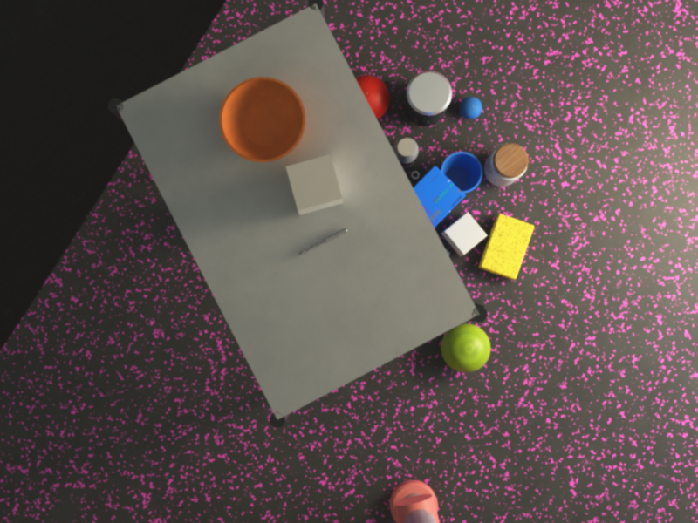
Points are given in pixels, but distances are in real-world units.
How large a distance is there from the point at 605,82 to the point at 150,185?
0.811 meters

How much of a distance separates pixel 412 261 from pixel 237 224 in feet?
0.672

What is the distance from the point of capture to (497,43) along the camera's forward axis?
5.978ft

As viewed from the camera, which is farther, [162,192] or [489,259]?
[489,259]

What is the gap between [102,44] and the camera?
2.761 metres

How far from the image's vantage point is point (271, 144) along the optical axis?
1203mm

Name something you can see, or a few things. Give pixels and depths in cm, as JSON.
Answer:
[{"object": "block", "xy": [464, 234], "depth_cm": 175.4}, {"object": "bottle", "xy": [406, 151], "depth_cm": 171.6}]

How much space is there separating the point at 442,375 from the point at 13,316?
1394 mm

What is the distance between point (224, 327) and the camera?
1798mm

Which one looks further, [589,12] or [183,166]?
[589,12]

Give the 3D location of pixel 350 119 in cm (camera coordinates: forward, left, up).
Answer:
(120.8, -0.2, 16.4)

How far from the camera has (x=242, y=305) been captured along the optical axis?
1.198 meters

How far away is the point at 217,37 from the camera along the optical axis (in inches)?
71.73

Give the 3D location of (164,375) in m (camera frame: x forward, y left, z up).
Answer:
(1.794, 0.317, -0.195)

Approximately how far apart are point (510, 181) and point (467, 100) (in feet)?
0.530

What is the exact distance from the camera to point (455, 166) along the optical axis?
1.807m

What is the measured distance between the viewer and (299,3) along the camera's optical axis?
71.84 inches
